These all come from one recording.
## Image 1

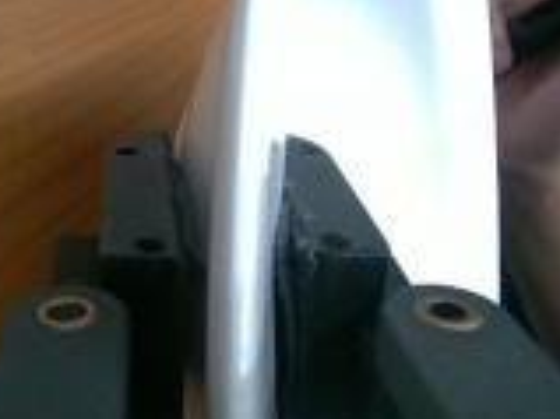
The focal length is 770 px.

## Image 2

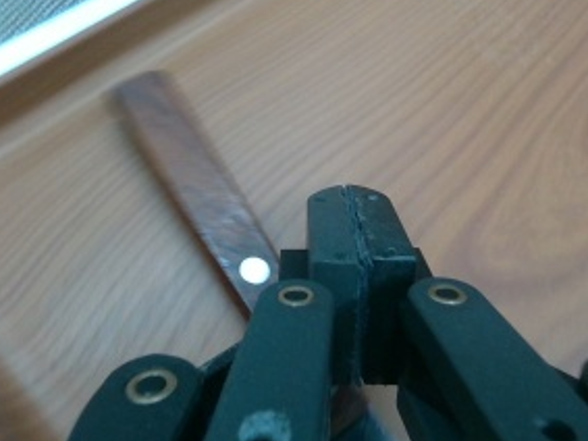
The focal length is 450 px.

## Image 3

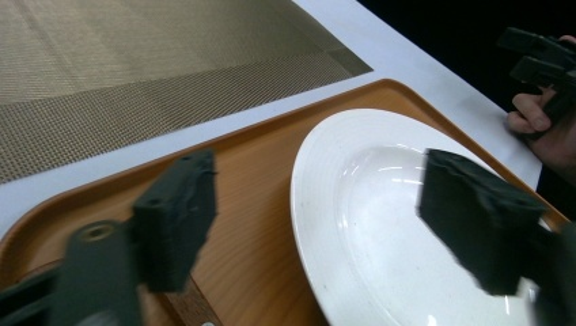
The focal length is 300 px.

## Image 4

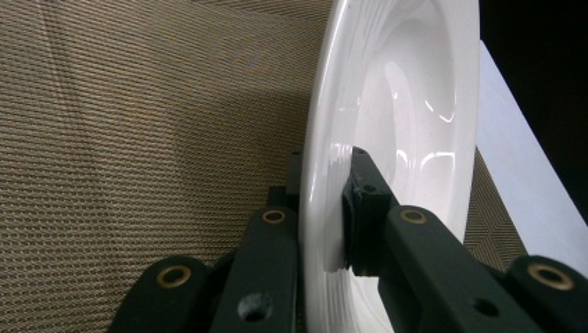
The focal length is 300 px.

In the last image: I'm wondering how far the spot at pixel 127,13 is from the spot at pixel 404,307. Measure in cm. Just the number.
16.9
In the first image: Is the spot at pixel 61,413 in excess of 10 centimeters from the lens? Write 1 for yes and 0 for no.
0
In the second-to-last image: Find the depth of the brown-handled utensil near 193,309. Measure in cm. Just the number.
13.0
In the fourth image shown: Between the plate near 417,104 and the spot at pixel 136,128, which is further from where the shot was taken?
plate near 417,104
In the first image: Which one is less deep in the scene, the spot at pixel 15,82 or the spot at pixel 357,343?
spot at pixel 357,343
